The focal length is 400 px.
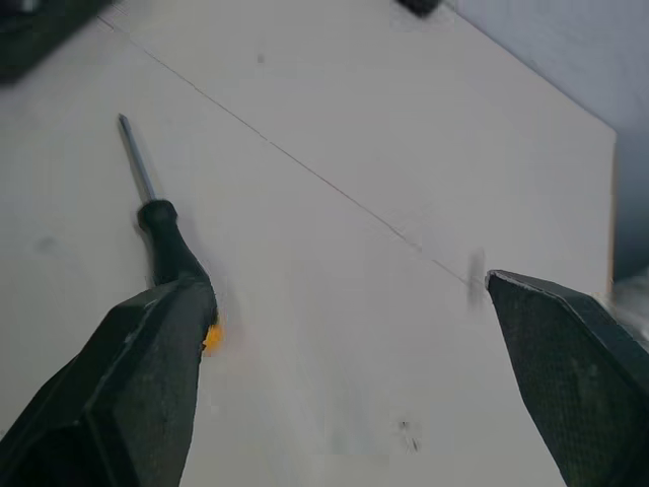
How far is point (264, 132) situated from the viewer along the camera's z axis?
0.297m

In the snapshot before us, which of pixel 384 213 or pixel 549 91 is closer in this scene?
pixel 384 213

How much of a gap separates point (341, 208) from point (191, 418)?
21.8 centimetres

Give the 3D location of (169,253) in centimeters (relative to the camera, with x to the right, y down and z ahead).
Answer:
(-7.9, 0.4, 20.4)

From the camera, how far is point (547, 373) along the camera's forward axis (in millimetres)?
75

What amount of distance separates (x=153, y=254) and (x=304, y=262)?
0.089 m

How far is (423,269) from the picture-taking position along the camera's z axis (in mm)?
287

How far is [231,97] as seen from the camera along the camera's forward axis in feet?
0.992

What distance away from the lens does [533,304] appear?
0.080m

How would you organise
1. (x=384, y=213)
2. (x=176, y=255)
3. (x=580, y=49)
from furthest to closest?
(x=580, y=49) → (x=384, y=213) → (x=176, y=255)

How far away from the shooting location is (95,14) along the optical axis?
278mm

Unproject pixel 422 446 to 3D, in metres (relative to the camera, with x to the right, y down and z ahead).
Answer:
(0.054, 0.111, 0.218)

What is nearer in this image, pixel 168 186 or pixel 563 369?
pixel 563 369

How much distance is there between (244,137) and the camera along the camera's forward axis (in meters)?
0.287

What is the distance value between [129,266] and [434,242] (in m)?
0.212

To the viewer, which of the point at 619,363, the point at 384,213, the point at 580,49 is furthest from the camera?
the point at 580,49

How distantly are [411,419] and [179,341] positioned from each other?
0.602ft

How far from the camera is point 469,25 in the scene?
1.773ft

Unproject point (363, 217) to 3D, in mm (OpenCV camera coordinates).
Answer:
(29, -20, 292)

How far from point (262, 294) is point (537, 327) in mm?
169

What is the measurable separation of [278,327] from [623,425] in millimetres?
181

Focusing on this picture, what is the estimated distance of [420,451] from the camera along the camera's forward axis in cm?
21.7

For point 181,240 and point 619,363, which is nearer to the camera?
point 619,363
